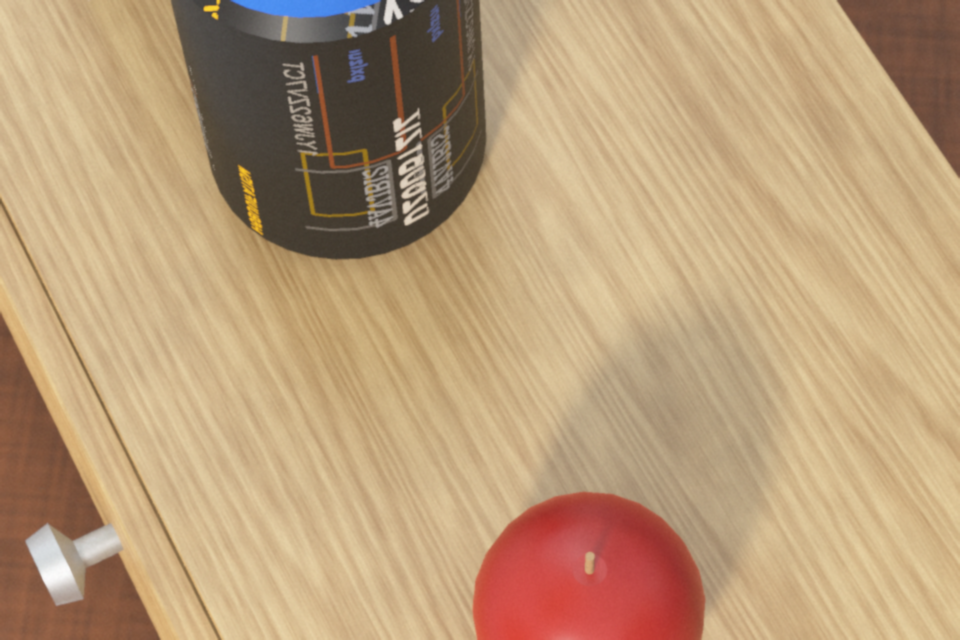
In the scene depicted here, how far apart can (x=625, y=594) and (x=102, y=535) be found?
0.235 m

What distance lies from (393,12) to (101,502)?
0.812 ft

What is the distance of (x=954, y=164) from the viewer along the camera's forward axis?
3.456 feet

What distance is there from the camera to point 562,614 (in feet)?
2.376

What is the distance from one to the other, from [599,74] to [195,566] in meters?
0.209

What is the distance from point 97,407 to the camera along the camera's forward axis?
834mm

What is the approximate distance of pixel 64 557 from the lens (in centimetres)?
88.0

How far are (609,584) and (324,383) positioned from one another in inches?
5.38

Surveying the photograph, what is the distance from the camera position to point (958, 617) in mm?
782

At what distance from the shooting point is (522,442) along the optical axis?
81.1cm

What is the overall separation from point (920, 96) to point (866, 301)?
0.259 metres

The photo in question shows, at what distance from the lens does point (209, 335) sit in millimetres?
830

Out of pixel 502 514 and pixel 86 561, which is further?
pixel 86 561

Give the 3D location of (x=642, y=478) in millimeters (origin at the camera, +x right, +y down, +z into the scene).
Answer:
(49, 48, 804)

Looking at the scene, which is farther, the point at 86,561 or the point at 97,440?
the point at 86,561

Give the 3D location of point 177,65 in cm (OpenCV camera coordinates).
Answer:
(-9.9, -8.3, 87.4)

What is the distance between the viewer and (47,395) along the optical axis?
3.054ft

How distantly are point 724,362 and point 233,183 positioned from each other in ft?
0.525

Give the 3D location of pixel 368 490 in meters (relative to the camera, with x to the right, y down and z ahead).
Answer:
(-0.034, 0.051, 0.805)

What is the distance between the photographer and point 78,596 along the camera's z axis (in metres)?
0.888
